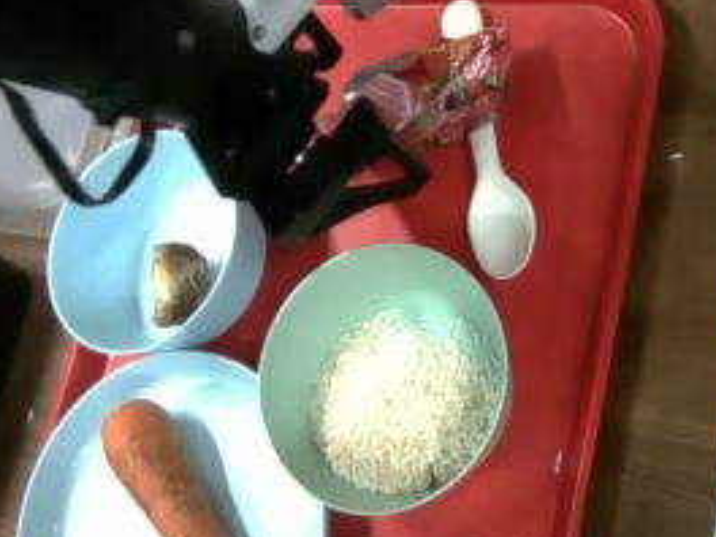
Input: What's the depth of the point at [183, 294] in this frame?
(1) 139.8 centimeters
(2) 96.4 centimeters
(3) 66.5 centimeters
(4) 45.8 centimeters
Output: (4)
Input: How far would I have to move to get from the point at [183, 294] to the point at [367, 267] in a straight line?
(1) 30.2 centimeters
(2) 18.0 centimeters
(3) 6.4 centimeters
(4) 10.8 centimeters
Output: (4)
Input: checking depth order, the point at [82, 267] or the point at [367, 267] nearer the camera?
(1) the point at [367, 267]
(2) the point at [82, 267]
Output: (1)
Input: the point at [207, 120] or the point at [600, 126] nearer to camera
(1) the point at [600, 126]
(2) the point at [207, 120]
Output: (2)
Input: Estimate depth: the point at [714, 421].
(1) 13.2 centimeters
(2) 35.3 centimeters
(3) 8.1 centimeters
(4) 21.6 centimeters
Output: (2)
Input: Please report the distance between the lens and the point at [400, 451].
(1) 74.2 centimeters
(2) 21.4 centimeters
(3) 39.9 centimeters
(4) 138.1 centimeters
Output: (3)
